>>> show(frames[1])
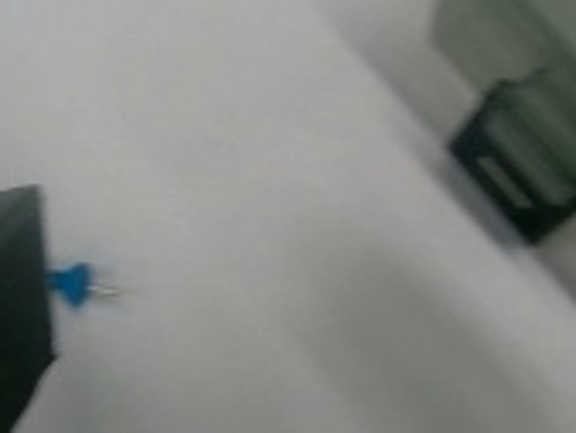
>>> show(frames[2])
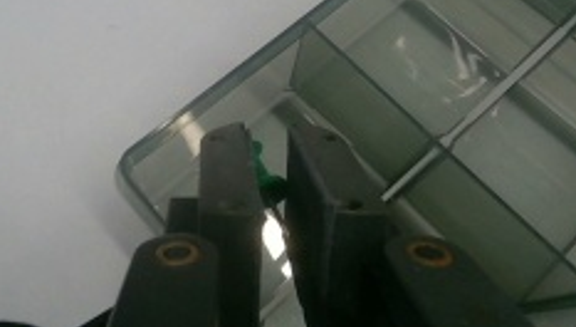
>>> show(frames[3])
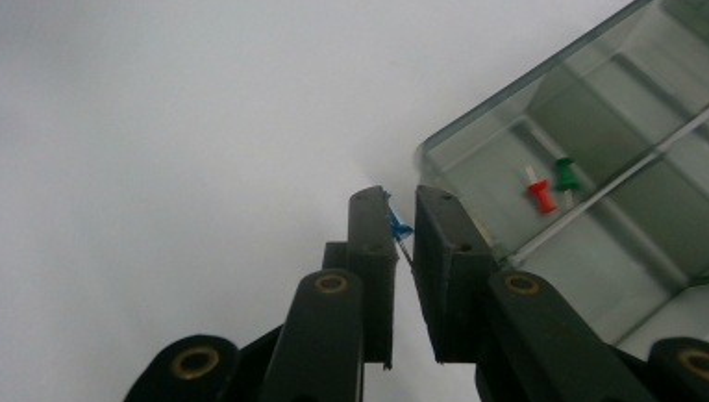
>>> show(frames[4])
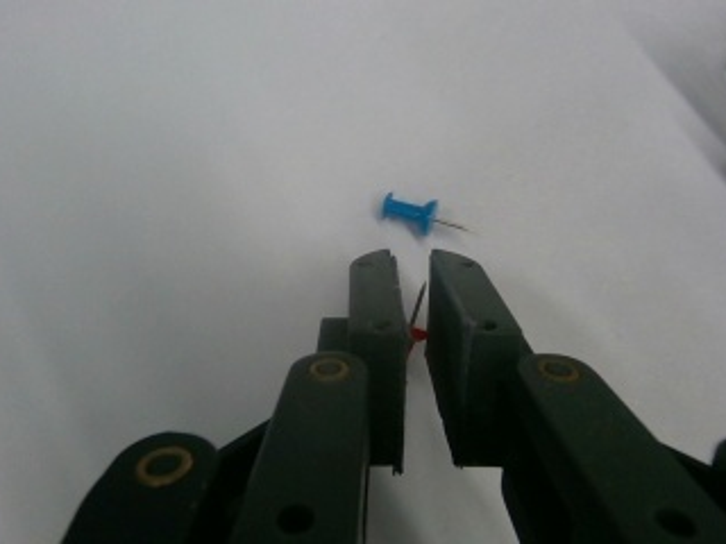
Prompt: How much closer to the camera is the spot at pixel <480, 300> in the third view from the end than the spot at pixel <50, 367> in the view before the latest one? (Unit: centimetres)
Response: 9.7 centimeters.

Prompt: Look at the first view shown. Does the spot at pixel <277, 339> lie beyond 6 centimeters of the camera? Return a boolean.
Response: True

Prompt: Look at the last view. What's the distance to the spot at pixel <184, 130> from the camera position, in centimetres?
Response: 13.5 centimeters.

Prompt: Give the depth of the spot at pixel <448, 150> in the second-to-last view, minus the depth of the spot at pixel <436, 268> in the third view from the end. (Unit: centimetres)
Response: 8.6 centimeters.

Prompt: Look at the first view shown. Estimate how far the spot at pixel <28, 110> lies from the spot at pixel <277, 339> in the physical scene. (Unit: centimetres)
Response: 7.5 centimeters.

